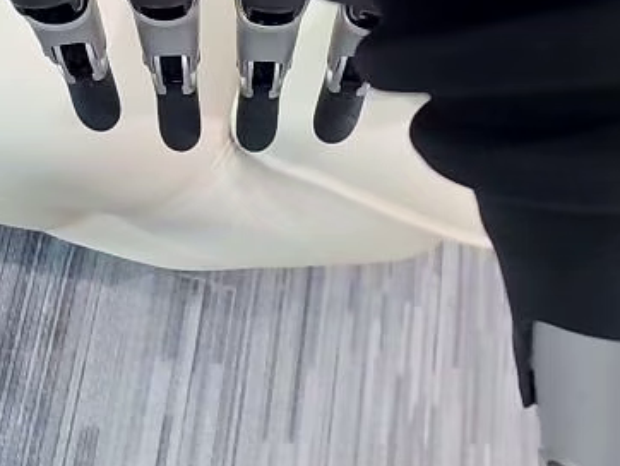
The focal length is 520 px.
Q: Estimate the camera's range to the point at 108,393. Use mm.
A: 687 mm.
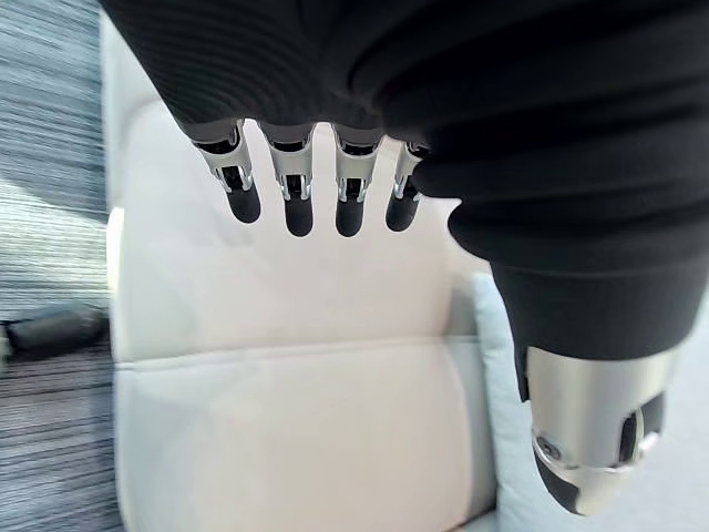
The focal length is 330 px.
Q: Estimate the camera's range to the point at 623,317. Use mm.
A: 52 mm.
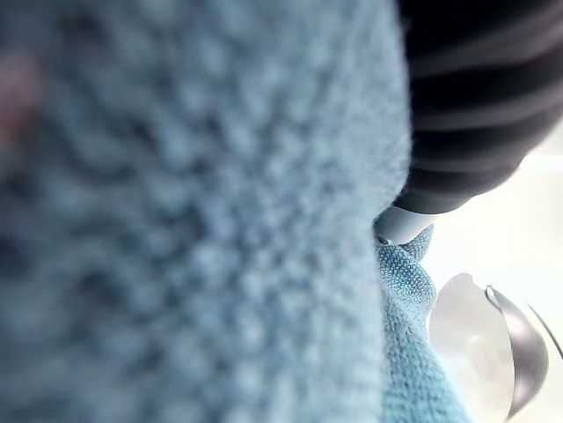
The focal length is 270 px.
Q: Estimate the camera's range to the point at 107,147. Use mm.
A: 28 mm.
